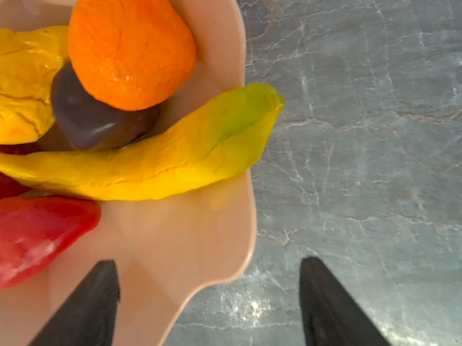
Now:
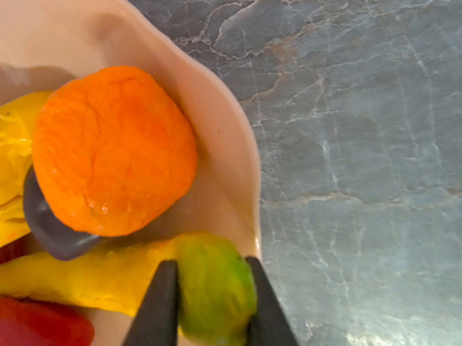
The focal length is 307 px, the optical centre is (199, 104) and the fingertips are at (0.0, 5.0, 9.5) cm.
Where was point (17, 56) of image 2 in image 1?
out of view
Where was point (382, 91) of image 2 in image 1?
[350, 34]
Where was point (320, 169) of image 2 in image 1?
[299, 99]
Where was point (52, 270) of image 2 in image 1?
[65, 163]
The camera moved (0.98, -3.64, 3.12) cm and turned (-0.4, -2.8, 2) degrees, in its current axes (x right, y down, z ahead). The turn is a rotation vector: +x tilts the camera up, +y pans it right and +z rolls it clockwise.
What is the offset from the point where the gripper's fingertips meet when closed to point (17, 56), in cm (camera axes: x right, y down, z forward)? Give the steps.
In image 1: out of view, so can't triangulate
Depth ≈ 16.7 cm
Right of the camera ≈ -10.0 cm
Down from the camera ≈ -2.4 cm
From the fingertips = (right, down, depth) − fingertips = (-10.0, -2.4, 16.7) − (0.0, 5.0, 9.5) = (-10.0, -7.4, 7.2) cm
Between the fingers? no
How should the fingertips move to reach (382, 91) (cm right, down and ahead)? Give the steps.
In image 1: (350, 34)
Lens distortion: small
Without the rotation = (350, 34) rotated by (0.4, 2.8, -2) degrees = (367, 24)
Parallax in y = 24 − 91 = -67 px
Pixels from centre = 24 − 104 = -80 px
Depth = (focal length × move down − pixels from centre × move ahead) / parallax = (307 × (-3.64) − (-80) × 3.12) / (-67) = (-1117.48 − (-249.6)) / (-67) = -867.88 / (-67) = 13.0 cm
Right of the camera = (x − centre x) × depth / focal length = (382 − 199) × 13.0 / 307 = 7.7 cm
Down from the camera = (y − centre y) × depth / focal length = (91 − 104) × 13.0 / 307 = -0.6 cm
From the fingertips = (right, down, depth) − fingertips = (7.7, -0.6, 13.0) − (0.0, 5.0, 9.5) = (7.7, -5.6, 3.5) cm
Between the fingers? no
